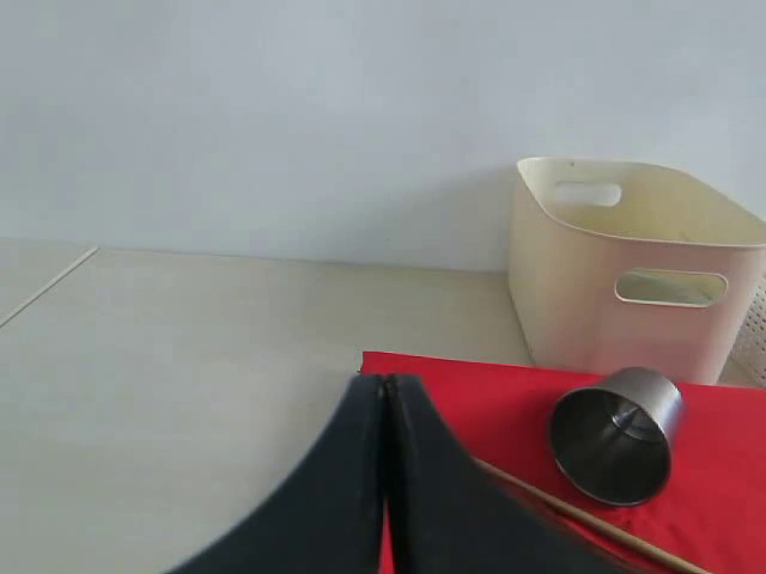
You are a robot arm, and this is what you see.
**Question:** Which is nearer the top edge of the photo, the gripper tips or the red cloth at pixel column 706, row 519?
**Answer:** The gripper tips.

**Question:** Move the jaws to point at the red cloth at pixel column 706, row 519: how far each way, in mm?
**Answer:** right: 190; down: 194

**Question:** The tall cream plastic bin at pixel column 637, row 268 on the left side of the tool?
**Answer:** No.

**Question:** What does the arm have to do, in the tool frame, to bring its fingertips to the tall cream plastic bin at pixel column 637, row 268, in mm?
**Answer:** right: 183; down: 83; forward: 296

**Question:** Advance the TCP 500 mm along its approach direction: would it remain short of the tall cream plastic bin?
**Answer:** No.

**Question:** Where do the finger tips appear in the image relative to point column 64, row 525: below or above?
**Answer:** Above.

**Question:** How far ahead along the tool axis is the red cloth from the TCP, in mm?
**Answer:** 174

